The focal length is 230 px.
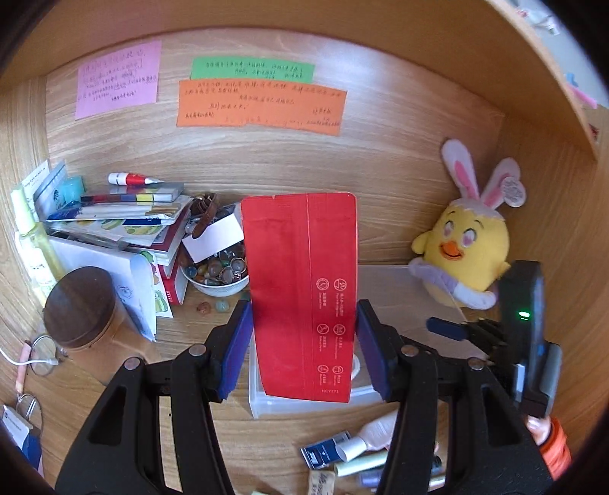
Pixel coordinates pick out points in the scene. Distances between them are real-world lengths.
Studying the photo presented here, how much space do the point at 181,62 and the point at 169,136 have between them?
9.8 cm

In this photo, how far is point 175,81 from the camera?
195 millimetres

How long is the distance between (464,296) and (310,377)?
0.878ft

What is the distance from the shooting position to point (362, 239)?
39.3cm

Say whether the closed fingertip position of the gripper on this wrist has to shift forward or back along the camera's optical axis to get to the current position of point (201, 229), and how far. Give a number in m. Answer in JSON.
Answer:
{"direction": "forward", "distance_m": 0.103}

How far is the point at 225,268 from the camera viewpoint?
26.9 cm

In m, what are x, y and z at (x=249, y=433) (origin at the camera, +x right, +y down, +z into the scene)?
(-0.055, 0.185, 0.172)

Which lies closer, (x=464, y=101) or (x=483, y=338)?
(x=483, y=338)

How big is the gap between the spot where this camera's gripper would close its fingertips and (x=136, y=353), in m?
0.15

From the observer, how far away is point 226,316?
28.4 cm

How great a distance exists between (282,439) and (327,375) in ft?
0.45

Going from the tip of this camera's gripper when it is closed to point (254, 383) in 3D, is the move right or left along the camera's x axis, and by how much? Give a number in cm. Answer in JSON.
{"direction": "left", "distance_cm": 3.8}

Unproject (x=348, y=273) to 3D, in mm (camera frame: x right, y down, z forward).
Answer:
(20, 12, 106)

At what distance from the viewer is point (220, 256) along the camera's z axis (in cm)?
28.2

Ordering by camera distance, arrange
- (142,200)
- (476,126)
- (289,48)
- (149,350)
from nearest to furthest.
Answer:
(149,350) < (289,48) < (142,200) < (476,126)

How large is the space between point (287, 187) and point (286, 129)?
0.268ft

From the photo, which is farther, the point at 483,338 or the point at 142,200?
the point at 142,200

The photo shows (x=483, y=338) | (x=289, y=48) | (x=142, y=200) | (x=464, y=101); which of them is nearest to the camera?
(x=483, y=338)

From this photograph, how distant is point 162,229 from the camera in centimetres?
20.1

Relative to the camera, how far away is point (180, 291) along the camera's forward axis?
0.889ft

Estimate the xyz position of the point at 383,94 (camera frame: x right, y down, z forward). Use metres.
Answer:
(0.104, -0.201, 0.249)

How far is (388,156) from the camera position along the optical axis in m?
0.31

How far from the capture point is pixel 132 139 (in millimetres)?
223

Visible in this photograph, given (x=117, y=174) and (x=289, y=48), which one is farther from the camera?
(x=117, y=174)

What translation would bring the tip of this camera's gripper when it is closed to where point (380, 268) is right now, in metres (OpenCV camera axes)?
(0.100, -0.005, 0.167)

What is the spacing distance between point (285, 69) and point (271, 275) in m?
0.24

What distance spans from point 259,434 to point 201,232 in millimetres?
220
